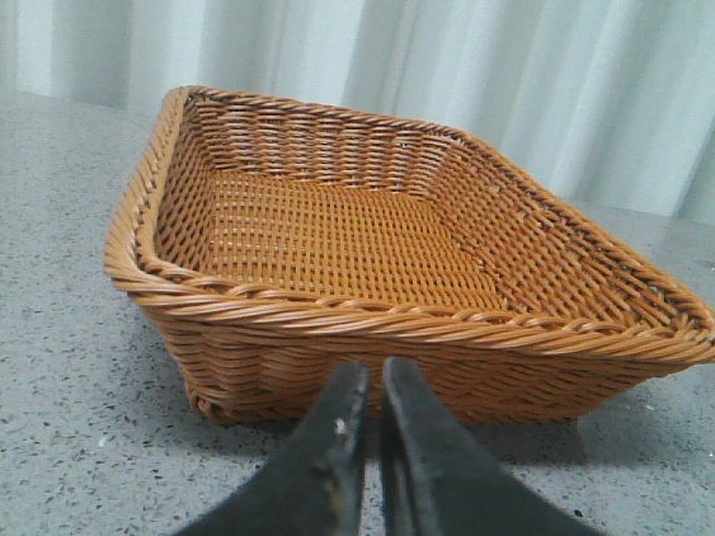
* **jaw tips to the brown basket at (291, 238) forward along the gripper's axis:** 26 cm
* **the brown basket at (291, 238) lateral displacement from the gripper axis:** left 4 cm
